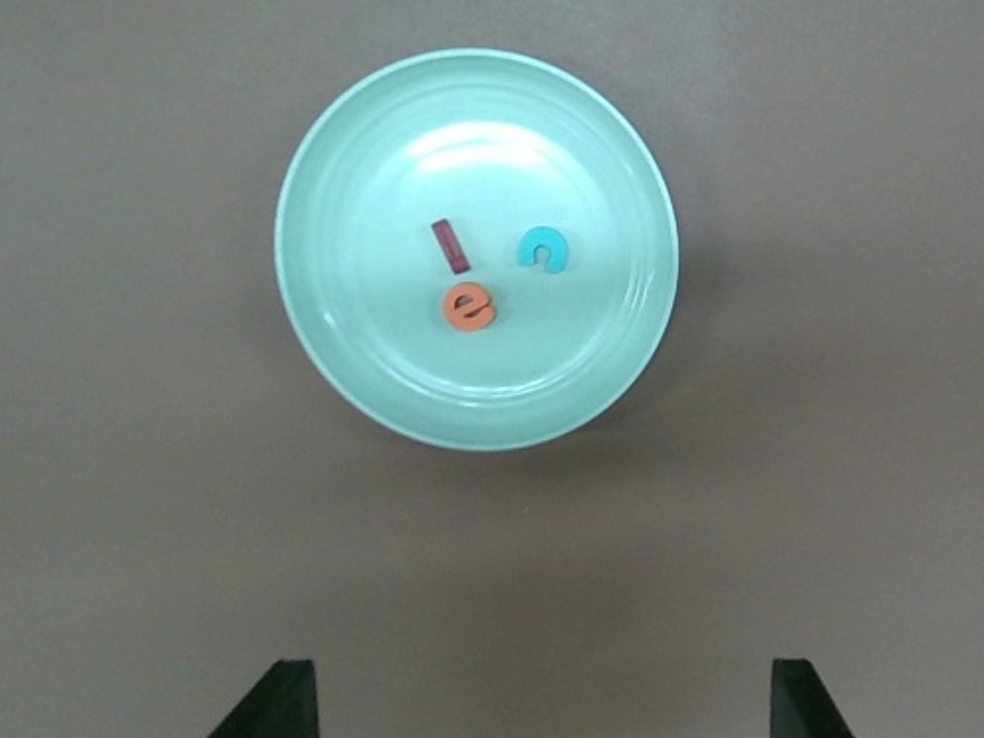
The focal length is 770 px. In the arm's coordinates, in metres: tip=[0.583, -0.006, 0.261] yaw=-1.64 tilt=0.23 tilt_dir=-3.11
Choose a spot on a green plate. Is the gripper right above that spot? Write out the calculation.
Green plate: at (485, 139)
Going straight down, the gripper lands at: (562, 348)
Error right in the image ≈ -0.034 m
Error up in the image ≈ 0.107 m
Image right, in the arm's axes = (cos(yaw), sin(yaw)) = (cos(-1.64), sin(-1.64)) = (-0.069, -0.998)
Image up, in the arm's axes = (-sin(yaw), cos(yaw)) = (0.998, -0.069)
Move = error right * image right + error up * image up = -0.034 * (-0.069, -0.998) + 0.107 * (0.998, -0.069) = (0.109, 0.027) m
Goal = tip + move = (0.583, -0.006) + (0.109, 0.027) = (0.692, 0.021) m
Distance to move = sqrt(0.109^2 + 0.027^2) = 0.112 m
Lined up (within 0.02 m)? 0.112 >= 0.02, so no
